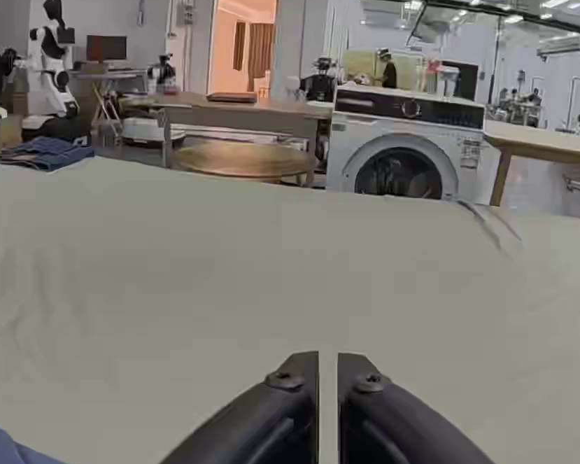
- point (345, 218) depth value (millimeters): 915
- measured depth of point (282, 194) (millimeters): 1045
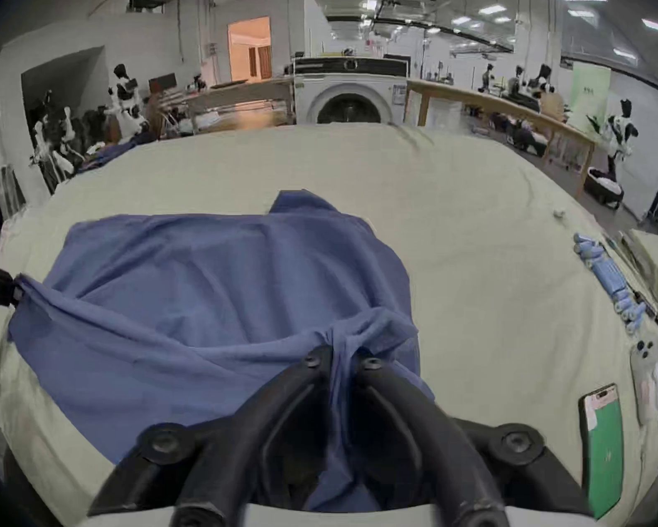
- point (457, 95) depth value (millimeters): 884
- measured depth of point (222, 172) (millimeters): 449
